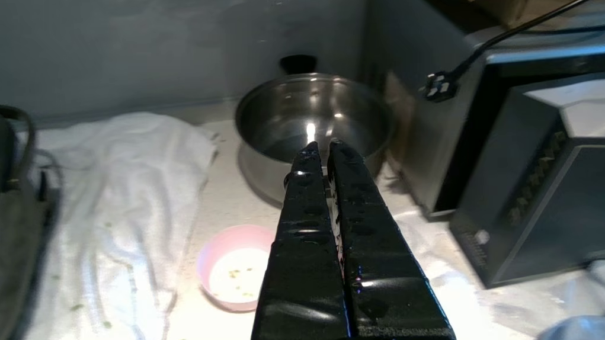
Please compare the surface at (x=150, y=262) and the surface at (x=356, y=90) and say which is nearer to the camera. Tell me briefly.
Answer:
The surface at (x=150, y=262), by the look of it.
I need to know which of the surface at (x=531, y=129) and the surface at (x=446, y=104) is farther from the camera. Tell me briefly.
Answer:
Looks like the surface at (x=446, y=104).
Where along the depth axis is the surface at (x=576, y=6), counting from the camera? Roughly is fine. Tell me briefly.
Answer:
Somewhere near 37 cm.
